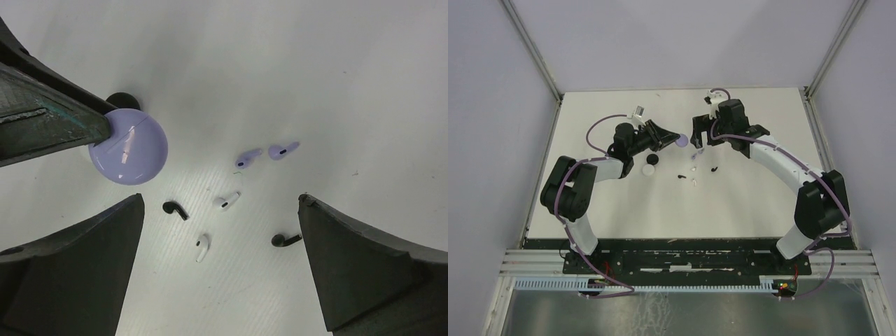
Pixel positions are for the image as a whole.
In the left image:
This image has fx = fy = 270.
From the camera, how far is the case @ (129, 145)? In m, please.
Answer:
Around 0.163 metres.
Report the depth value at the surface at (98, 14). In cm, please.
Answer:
Around 35.6 centimetres.
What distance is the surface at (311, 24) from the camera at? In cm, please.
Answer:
Around 29.4 centimetres.
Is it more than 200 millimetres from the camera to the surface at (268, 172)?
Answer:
Yes.
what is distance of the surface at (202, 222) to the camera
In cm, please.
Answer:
Around 31.9 centimetres.
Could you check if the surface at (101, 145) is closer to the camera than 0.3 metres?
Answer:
Yes.
